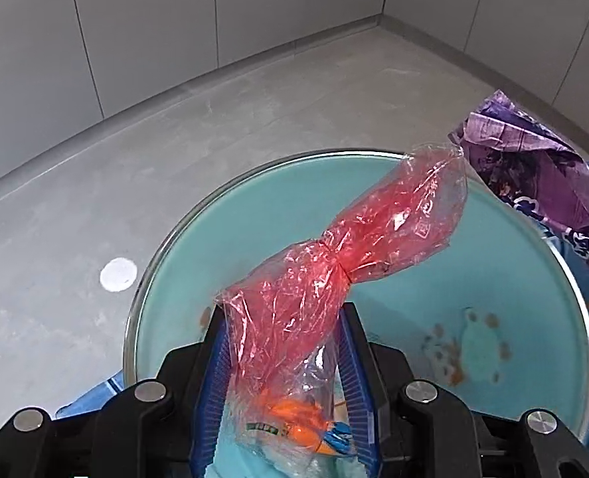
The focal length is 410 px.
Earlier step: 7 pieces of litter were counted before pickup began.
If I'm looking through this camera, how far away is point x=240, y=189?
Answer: 8.1 inches.
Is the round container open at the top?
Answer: Yes, it is open.
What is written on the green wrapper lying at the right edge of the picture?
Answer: The wrapper there is purple, not green.
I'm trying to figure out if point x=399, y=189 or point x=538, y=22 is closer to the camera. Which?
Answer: Point x=399, y=189.
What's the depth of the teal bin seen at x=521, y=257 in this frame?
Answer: 8.3 inches.
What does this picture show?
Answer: A black gripper is holding a crumpled, clear and reddish plastic wrapper over a round teal container on a grey floor.
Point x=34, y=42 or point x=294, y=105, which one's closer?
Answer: Point x=34, y=42.
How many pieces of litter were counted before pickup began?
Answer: 7 pieces
